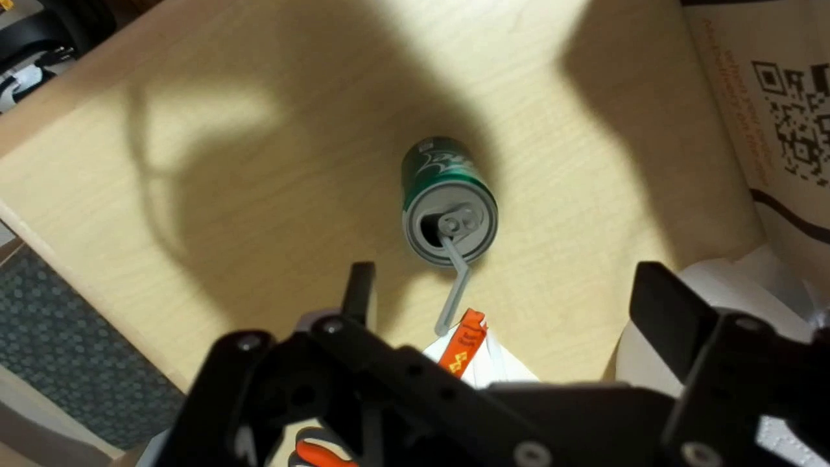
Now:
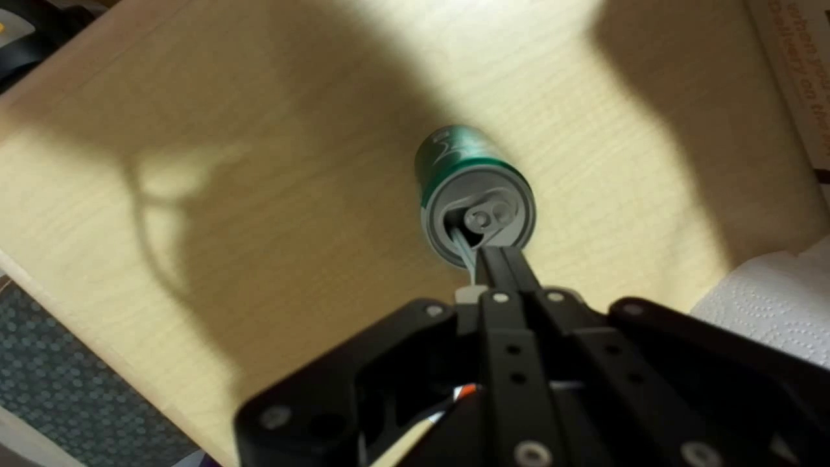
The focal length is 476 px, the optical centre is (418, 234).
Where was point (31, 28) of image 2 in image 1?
[40, 7]
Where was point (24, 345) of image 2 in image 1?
[30, 311]
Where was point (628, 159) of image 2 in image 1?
[589, 172]
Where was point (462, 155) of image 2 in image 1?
[440, 169]
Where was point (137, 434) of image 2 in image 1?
[135, 399]
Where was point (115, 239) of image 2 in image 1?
[132, 222]
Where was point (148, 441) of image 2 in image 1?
[144, 405]
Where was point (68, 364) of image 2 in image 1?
[71, 330]
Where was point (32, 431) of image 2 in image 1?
[34, 392]
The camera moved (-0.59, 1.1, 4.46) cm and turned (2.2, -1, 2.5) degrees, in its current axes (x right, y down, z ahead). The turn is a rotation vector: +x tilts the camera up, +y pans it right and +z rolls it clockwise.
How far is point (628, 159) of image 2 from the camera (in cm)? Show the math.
Match in image 1: (589, 172)
Lens distortion: small
With the camera's turn undone = (589, 172) rotated by (-2.2, 1, -2.5) degrees = (595, 183)
Shift in x = 595 - 628 = -33 px
Pixels from centre = 595 - 418 = 177 px
Depth = (focal length * move right - pixels from centre * move ahead) / shift = (476 * (-0.59) - 177 * 4.46) / (-33) = (-280.84 - 789.42) / (-33) = -1070.26 / (-33) = 32.4 cm
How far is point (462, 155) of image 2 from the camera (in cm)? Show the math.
Match in image 1: (440, 169)
Lens distortion: small
With the camera's turn undone = (440, 169) rotated by (-2.2, 1, -2.5) degrees = (446, 186)
Shift in y = 186 - 155 = 31 px
Pixels from centre = 186 - 234 = -48 px
Depth = (focal length * move down - pixels from centre * move ahead) / shift = (476 * 1.1 - (-48) * 4.46) / 31 = (523.6 - (-214.08)) / 31 = 737.68 / 31 = 23.8 cm
